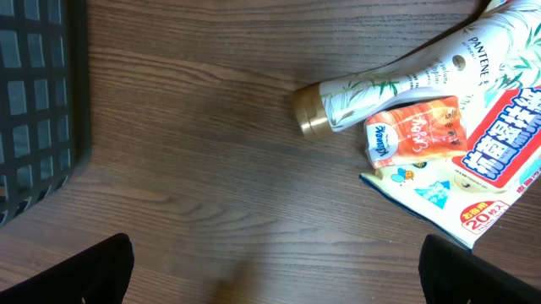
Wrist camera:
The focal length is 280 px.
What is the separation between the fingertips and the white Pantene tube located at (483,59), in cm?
21.4 centimeters
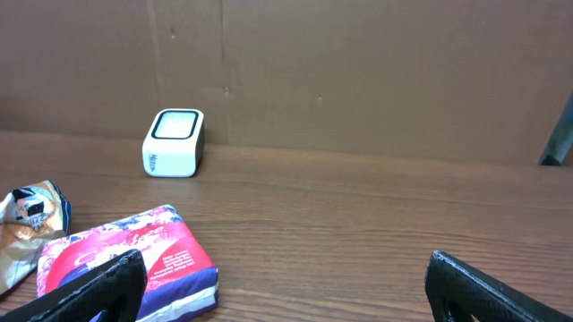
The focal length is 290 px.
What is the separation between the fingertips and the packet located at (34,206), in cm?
34.4 centimeters
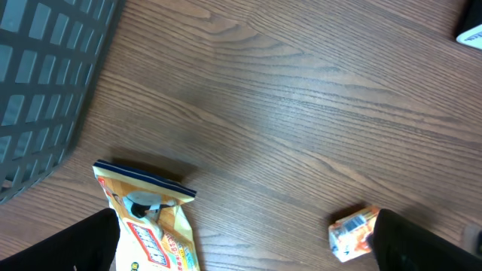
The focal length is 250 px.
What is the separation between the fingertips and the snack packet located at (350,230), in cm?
29.6 centimeters
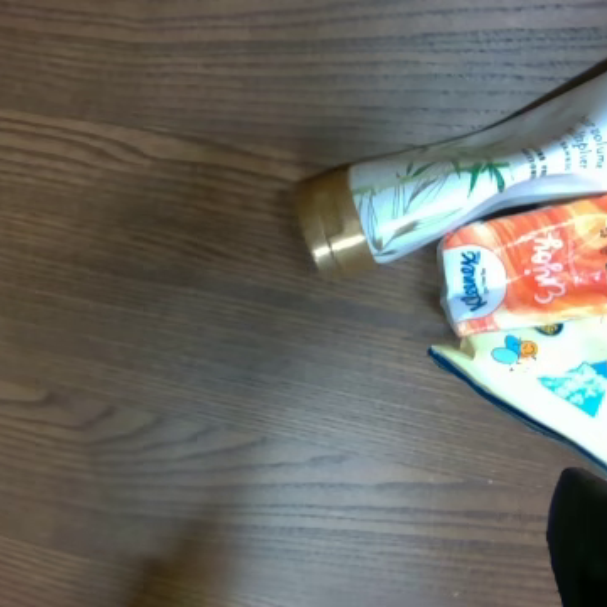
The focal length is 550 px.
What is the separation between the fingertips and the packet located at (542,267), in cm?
19.3 centimeters
